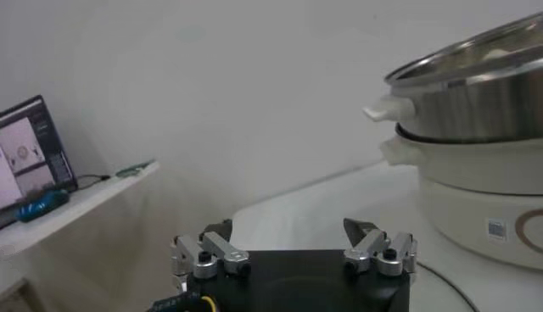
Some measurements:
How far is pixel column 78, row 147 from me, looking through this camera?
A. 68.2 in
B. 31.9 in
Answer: B
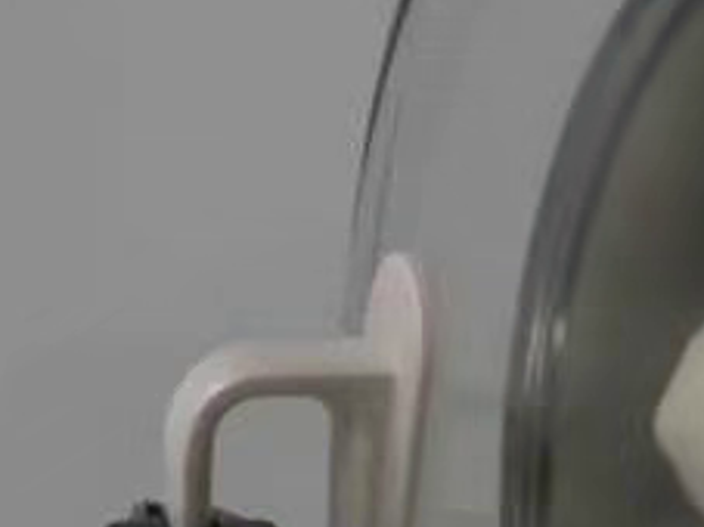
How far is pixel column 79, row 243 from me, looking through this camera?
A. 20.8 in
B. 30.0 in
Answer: A
